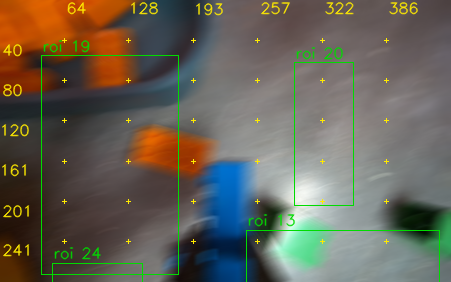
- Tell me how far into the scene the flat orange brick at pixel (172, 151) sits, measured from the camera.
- around 14.4 centimeters
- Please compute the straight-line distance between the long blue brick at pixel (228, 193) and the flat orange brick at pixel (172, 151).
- around 8.2 centimeters
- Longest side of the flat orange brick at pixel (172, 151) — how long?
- around 6.5 centimeters
